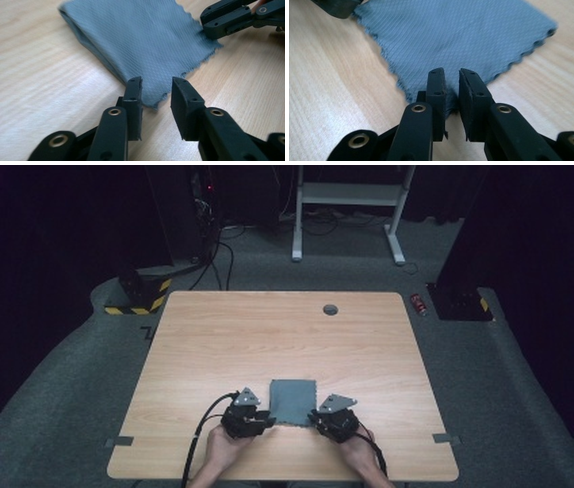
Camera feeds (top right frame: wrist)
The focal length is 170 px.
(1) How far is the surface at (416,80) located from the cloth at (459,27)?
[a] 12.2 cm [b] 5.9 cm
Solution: [b] 5.9 cm
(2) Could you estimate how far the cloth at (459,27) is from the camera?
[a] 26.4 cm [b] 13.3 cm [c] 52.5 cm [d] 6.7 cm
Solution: [b] 13.3 cm
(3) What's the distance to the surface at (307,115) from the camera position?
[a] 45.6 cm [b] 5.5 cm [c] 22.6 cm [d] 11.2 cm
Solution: [d] 11.2 cm
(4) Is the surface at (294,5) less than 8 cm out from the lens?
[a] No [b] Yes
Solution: [a] No
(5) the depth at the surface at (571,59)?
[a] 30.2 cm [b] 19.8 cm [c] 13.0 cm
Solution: [c] 13.0 cm
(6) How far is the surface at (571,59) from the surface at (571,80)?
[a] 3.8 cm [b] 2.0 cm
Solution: [b] 2.0 cm
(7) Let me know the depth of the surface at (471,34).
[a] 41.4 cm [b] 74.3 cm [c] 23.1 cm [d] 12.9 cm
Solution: [d] 12.9 cm
